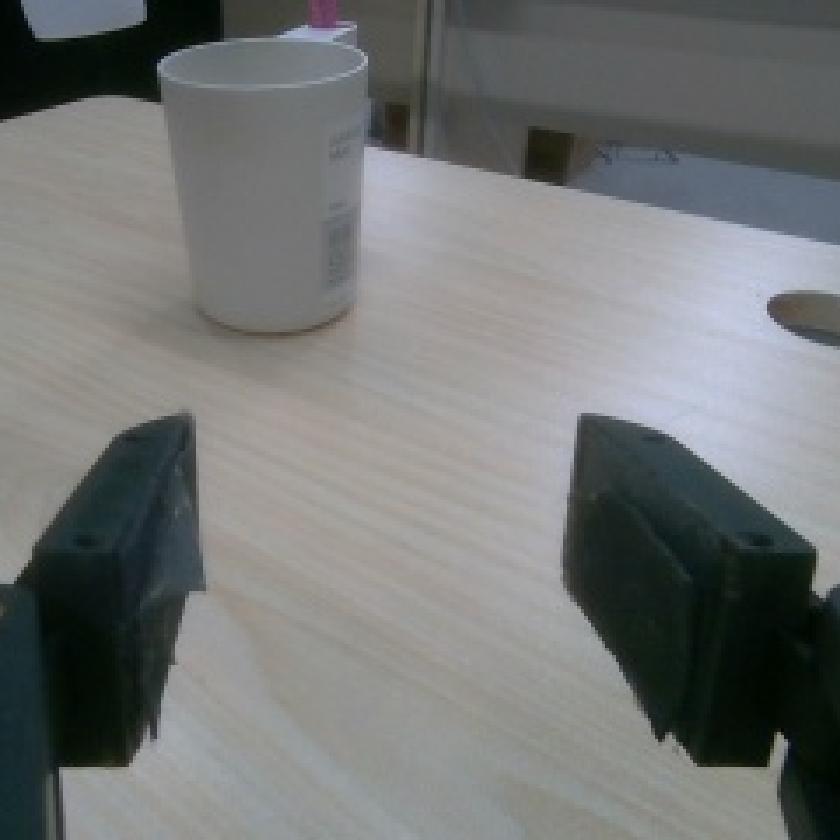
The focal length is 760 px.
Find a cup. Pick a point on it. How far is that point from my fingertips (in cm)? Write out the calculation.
Where the fingertips would meet: pixel (373, 464), depth ~ 11.2 cm
Cup: pixel (260, 96), depth ~ 24.6 cm
Forward = object depth - fingertip depth = 24.6 - 11.2 = 13.4 cm
Right of the fingertips ~ -2.6 cm
Down from the fingertips ~ -11.1 cm
Distance = sqrt(forward**2 + right**2 + down**2) = sqrt(13.4**2 + (-2.6)**2 + (-11.1)**2) = 17.6 cm
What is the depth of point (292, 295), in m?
0.29
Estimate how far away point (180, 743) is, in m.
0.17
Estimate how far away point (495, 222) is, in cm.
40.0
